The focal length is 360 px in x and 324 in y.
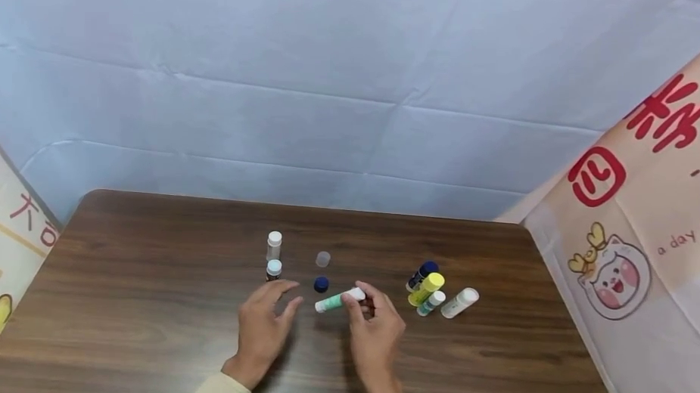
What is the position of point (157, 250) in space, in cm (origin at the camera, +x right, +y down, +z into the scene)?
(-39.2, 12.4, 68.9)

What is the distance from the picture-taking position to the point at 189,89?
517 millimetres

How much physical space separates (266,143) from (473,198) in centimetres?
46.4

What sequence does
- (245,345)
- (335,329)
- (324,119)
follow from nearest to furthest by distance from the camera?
(245,345)
(324,119)
(335,329)

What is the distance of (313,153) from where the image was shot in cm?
65.1

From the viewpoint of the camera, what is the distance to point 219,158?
65.5cm

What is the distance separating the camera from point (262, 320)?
0.467 m

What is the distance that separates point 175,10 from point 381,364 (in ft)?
1.814

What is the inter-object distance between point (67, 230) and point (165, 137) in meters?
0.328

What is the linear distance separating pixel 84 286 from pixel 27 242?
0.129 metres

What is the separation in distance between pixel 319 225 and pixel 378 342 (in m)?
0.359

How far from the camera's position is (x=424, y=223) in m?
0.869

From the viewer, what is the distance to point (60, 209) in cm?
66.0

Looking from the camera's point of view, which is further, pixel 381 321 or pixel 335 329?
pixel 335 329

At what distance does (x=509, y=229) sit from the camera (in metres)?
0.908

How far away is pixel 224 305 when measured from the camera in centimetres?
63.8

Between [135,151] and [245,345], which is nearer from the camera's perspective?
[245,345]

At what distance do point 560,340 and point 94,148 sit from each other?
37.60 inches

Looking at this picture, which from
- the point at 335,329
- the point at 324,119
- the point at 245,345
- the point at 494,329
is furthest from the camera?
the point at 494,329

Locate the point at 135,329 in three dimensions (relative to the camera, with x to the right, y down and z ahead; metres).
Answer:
(-0.365, 0.253, 0.574)

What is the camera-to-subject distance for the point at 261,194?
0.744 meters

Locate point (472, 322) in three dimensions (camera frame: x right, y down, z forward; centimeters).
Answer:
(22.2, 25.7, 72.2)
